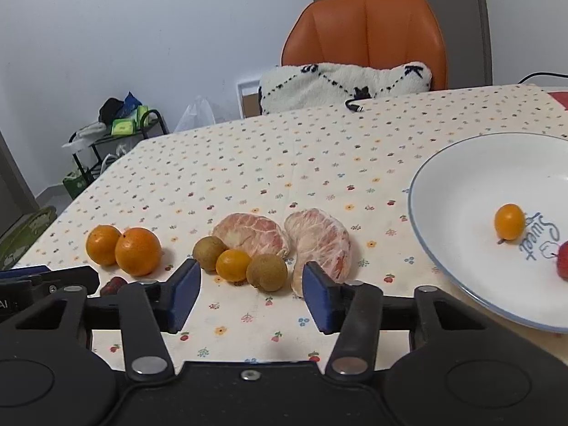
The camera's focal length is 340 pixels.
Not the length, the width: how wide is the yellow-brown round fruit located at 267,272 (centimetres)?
Just about 2.7 centimetres.
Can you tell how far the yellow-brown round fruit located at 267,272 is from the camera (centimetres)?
It's roughly 21.8 centimetres from the lens.
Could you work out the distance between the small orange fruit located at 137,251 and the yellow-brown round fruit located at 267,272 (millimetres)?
I'd say 113 millimetres.
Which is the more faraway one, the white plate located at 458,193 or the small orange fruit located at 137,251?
It would be the small orange fruit.
